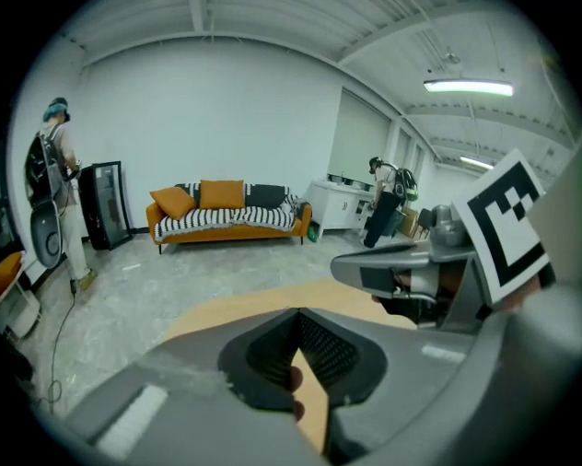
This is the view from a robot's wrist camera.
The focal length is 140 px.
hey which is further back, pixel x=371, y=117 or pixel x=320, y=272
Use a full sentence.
Of pixel x=371, y=117 and pixel x=320, y=272, the one with the larger depth is pixel x=371, y=117.
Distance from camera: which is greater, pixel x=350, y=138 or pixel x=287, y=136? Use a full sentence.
Of pixel x=350, y=138 and pixel x=287, y=136, the camera is farther from pixel x=350, y=138.
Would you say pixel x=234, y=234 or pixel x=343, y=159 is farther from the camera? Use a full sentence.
Of pixel x=234, y=234 and pixel x=343, y=159, the one with the larger depth is pixel x=343, y=159.
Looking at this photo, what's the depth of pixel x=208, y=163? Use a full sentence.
Seen from the camera, pixel x=208, y=163 lies at a depth of 1.45 metres.
